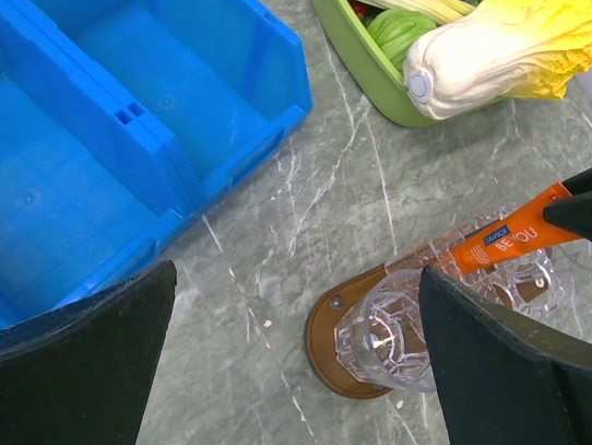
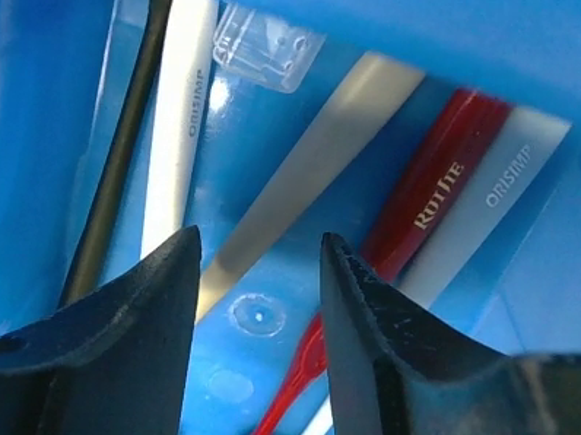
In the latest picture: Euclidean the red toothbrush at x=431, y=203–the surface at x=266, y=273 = 5.4 centimeters
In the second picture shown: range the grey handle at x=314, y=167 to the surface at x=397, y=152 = 2.3 centimeters
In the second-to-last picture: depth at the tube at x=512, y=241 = 33.1 centimeters
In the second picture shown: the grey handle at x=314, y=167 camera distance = 14.6 centimeters
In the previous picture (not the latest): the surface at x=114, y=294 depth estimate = 11.1 centimeters
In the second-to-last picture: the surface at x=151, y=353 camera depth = 12.9 centimeters
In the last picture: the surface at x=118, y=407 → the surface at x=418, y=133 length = 10.2 centimeters
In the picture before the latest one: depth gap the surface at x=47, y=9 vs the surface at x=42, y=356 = 30.1 centimeters
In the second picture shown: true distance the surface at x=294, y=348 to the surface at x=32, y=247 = 8.6 centimeters
